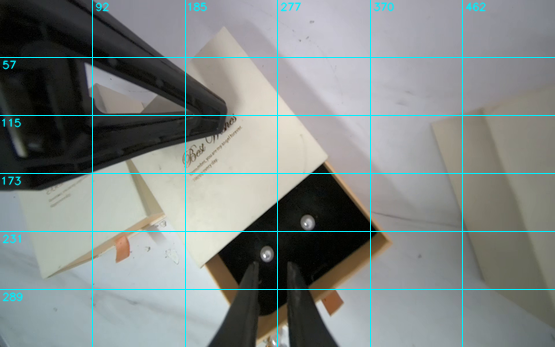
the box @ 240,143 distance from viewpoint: 4.2in.
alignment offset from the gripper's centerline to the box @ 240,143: Left: 0.7in and up: 2.0in.
